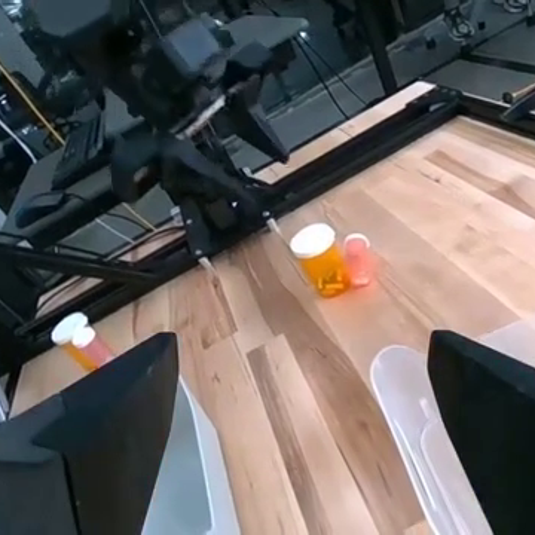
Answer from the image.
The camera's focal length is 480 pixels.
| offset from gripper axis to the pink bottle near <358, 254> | right by 87 millimeters, then down by 114 millimeters |
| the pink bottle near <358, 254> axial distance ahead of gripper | 388 millimeters |
